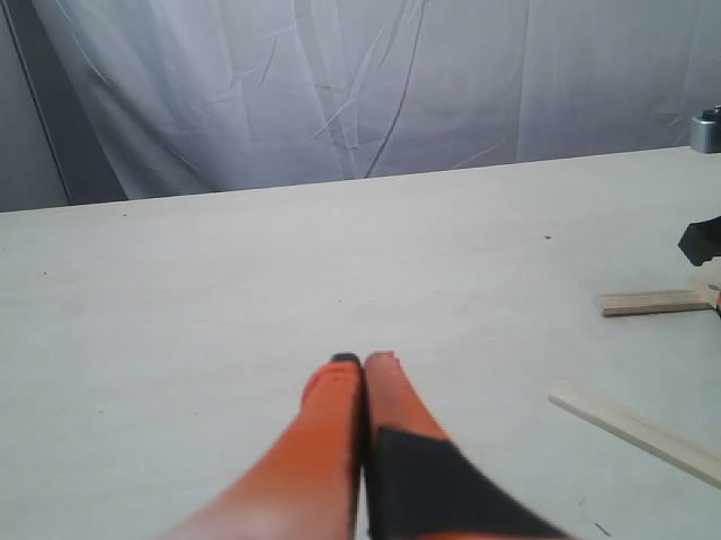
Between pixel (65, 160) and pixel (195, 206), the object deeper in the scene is pixel (65, 160).
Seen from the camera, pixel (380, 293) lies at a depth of 48 centimetres.
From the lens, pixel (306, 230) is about 59 centimetres away.
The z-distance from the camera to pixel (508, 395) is 37 centimetres.
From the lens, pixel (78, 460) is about 34 centimetres away.
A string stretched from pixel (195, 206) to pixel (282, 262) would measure 18 centimetres.
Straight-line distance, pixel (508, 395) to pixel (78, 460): 27 centimetres.
